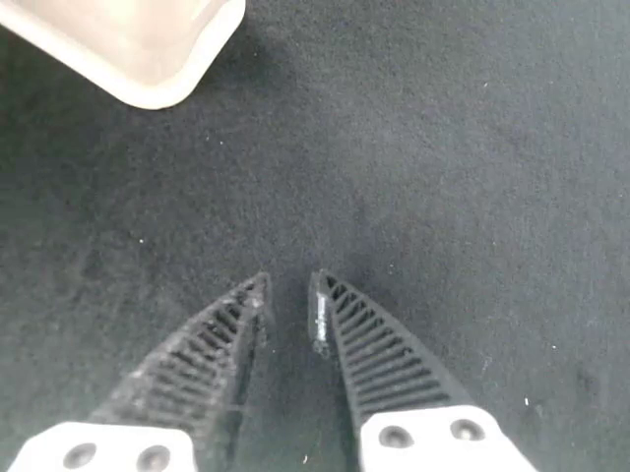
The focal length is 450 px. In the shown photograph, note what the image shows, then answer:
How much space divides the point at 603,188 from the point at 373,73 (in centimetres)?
14.8

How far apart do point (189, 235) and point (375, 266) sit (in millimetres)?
76

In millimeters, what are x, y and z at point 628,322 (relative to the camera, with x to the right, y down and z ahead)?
(167, 49, 234)

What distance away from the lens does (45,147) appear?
0.148 metres

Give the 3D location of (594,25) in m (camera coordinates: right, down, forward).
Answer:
(0.176, -0.126, 0.275)

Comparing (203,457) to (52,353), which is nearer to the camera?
(203,457)

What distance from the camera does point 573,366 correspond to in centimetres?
21.4

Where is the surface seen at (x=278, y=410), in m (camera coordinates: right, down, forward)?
(-0.011, 0.065, 0.159)

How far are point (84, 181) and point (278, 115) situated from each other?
0.251 feet

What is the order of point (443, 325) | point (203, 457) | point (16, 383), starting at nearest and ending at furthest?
point (203, 457) < point (16, 383) < point (443, 325)

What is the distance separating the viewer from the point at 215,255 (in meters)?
0.161

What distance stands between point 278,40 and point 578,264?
18.3cm

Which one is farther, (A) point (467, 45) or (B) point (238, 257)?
(A) point (467, 45)

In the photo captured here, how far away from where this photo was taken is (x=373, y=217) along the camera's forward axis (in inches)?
7.45

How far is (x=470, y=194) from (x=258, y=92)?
0.108 m

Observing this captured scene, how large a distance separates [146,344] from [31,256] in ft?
0.148

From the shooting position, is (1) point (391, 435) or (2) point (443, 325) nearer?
(1) point (391, 435)

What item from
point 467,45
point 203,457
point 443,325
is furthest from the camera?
point 467,45

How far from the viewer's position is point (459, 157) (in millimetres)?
213

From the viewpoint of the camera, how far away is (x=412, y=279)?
0.191m

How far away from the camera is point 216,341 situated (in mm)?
105

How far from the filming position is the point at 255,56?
0.184 m

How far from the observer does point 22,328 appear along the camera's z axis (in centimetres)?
13.6
